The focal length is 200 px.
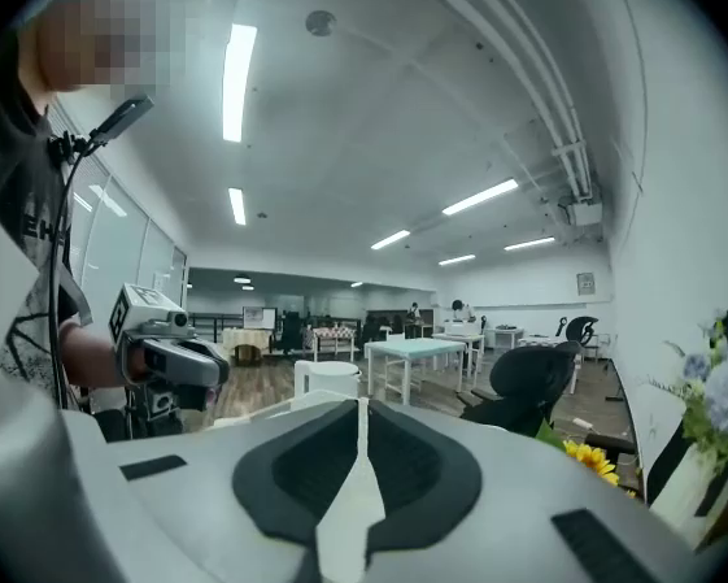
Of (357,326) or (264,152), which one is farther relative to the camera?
(357,326)

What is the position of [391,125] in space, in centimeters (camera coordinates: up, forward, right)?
(230.5, 228.1, 38.3)

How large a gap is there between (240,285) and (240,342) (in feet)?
8.219

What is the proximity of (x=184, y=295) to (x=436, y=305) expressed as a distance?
23.363ft

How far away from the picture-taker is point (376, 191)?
3850mm

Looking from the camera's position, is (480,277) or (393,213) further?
(480,277)

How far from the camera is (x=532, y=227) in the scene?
4.102 meters

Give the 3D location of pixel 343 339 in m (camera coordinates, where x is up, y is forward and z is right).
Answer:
(-1.191, 4.749, -0.514)

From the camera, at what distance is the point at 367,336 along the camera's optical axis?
4.760 m

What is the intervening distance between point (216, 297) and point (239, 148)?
4192mm

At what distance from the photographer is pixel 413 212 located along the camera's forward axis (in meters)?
4.533

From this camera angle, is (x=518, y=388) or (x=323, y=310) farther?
(x=323, y=310)

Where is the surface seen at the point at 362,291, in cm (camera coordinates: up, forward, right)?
(0.0, 580.9, -3.7)

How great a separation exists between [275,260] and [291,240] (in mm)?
676

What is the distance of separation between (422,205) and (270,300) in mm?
4722

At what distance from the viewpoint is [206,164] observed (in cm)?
255.7

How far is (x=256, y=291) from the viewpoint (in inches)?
207.32

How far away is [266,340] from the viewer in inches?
141.86

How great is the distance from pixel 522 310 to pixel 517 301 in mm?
318

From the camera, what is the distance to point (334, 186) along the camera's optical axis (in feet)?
12.131

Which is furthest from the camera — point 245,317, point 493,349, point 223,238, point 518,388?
point 493,349

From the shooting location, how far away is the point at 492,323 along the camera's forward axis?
17.981 ft

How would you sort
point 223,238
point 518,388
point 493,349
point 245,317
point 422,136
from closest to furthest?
point 518,388 → point 422,136 → point 245,317 → point 223,238 → point 493,349
